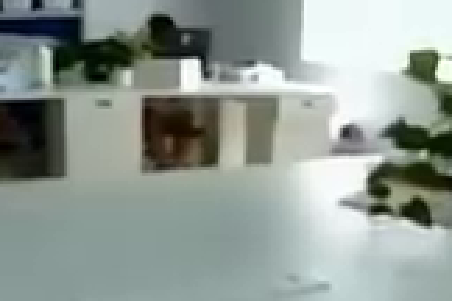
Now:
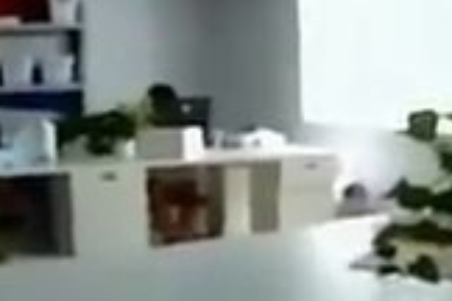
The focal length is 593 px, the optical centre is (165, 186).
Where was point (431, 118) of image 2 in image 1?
[432, 58]
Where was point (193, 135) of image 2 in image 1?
[191, 66]
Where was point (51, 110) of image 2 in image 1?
[49, 35]
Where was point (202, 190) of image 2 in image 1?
[197, 122]
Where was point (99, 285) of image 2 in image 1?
[86, 212]
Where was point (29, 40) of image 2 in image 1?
out of view
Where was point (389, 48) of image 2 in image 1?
out of view
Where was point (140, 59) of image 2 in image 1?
out of view
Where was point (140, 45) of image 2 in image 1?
out of view
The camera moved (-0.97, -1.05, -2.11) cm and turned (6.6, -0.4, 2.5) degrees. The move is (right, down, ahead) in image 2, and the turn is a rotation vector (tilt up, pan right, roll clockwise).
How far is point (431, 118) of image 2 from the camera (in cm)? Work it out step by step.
Same point in image 1: (432, 58)
Lens distortion: too large to triangulate
Depth by eye ≈ 94.3 cm
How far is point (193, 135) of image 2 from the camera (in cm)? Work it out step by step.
Same point in image 1: (191, 66)
Lens distortion: small
With the camera's turn undone = (191, 66) rotated by (-6.6, 0.4, -2.5) degrees = (191, 135)
Shift in x = 191 − 193 = -2 px, too small to triangulate
Depth by eye ≈ 345.8 cm
